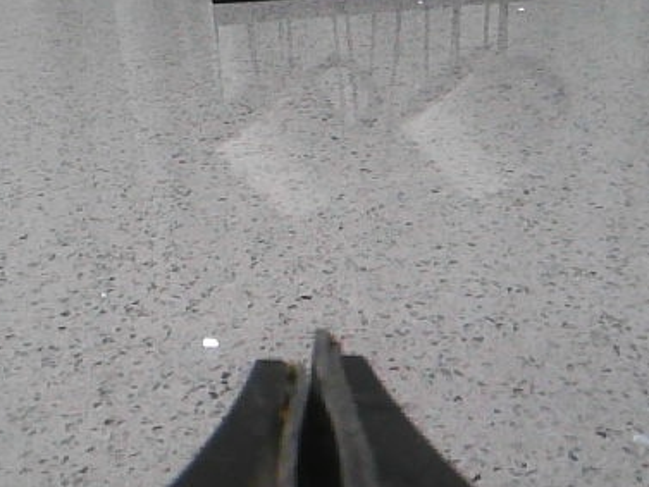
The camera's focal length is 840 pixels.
The camera is separated from pixel 587,214 by 295 mm.
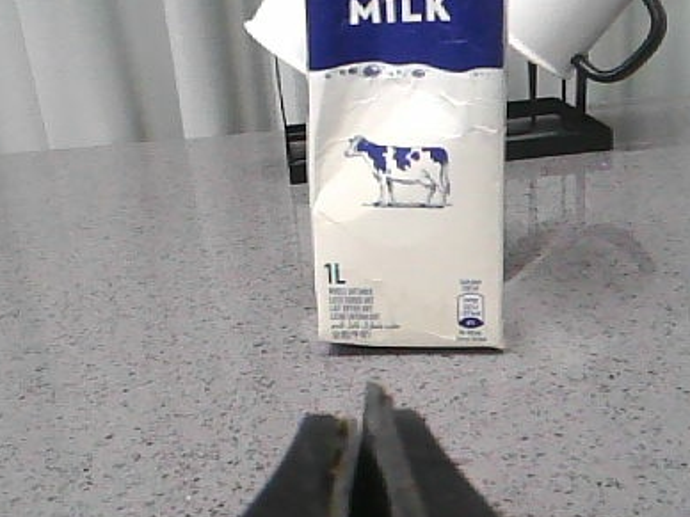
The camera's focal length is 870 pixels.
The camera is separated from pixel 354,386 by 327 mm.
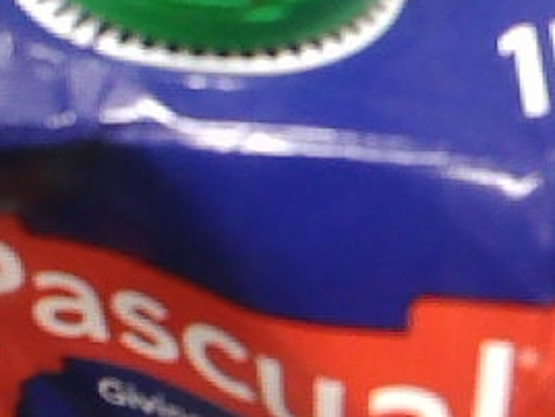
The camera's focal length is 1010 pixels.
The camera is separated from pixel 533,148 by 61 mm.
